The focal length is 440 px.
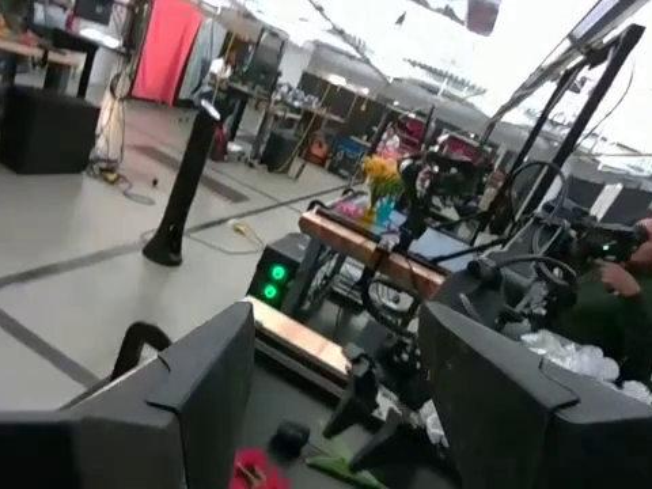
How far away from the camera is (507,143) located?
5.281m

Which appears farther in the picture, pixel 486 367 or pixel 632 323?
pixel 632 323

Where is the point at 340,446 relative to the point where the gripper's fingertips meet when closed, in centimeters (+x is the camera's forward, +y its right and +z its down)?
(49.9, 1.5, 26.0)

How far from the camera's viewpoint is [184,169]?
2.537 metres

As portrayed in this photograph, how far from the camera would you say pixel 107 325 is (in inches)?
76.10

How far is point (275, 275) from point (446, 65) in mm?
4092

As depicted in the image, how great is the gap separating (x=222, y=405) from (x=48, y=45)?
150.70 inches

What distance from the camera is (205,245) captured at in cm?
313.0

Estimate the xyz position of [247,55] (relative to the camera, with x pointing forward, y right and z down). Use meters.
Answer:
(5.591, -1.009, -2.430)

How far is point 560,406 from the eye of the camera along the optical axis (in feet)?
0.201

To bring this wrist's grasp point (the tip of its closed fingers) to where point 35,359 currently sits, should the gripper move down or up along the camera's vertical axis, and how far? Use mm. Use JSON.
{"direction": "down", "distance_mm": 414}

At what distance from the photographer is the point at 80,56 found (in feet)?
11.027

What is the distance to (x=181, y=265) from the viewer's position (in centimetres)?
271.7

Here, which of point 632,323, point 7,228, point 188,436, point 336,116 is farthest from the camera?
point 336,116

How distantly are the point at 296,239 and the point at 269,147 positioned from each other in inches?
147.95

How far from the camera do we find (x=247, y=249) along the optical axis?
338.2 centimetres

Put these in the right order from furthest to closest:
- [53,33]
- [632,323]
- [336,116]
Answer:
[336,116] > [53,33] > [632,323]

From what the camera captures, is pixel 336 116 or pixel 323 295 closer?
pixel 323 295

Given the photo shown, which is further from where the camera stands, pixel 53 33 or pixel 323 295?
pixel 53 33

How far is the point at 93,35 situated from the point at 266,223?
6.970 feet

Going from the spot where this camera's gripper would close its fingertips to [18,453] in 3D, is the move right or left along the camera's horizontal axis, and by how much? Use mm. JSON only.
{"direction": "left", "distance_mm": 28}

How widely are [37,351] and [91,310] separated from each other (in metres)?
0.371

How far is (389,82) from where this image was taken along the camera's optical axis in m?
5.492

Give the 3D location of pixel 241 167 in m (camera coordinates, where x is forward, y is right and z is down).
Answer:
(5.593, -1.096, -0.982)

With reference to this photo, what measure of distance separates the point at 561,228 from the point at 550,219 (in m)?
0.019

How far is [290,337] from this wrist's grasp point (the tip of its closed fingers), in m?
0.729

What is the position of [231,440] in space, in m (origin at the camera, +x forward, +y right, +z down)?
(0.081, -0.018, 0.037)
